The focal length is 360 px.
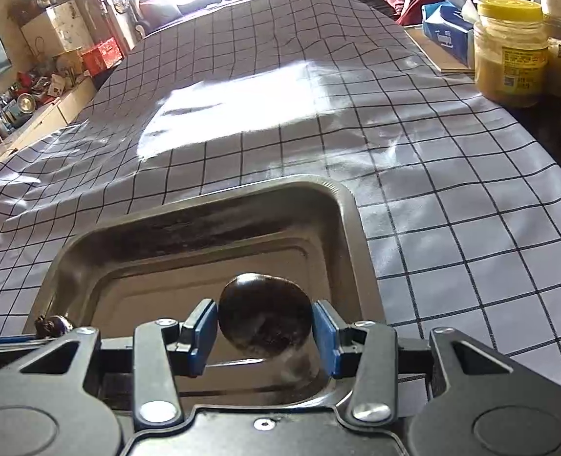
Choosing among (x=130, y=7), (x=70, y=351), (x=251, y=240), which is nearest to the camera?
(x=70, y=351)

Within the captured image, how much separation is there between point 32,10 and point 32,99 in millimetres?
1169

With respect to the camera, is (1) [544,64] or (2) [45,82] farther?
(2) [45,82]

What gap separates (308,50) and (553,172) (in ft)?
1.389

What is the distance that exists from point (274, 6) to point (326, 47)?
20.8cm

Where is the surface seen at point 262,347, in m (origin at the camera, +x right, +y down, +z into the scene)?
(-0.007, 0.045, 0.132)

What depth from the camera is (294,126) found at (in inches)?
14.46

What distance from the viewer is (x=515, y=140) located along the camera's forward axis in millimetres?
280

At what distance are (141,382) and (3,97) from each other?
13.027 ft

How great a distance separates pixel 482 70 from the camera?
1.067ft

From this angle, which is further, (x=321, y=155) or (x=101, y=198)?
(x=101, y=198)

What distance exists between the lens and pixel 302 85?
436 mm

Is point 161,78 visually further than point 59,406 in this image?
Yes

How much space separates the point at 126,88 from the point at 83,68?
341.0cm

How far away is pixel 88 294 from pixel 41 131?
315.1cm

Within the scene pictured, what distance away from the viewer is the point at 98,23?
341.0cm

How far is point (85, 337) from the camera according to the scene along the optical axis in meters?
0.077

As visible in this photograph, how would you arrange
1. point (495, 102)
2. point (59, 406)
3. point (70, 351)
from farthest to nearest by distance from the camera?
point (495, 102) > point (70, 351) > point (59, 406)

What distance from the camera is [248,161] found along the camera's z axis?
1.167ft

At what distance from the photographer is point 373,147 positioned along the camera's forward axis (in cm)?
32.3

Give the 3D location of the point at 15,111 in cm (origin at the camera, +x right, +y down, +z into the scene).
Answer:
(-251.8, -109.8, 267.3)

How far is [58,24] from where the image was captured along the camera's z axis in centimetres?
299.6

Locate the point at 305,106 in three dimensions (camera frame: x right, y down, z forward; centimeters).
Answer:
(2.9, -13.5, 39.0)
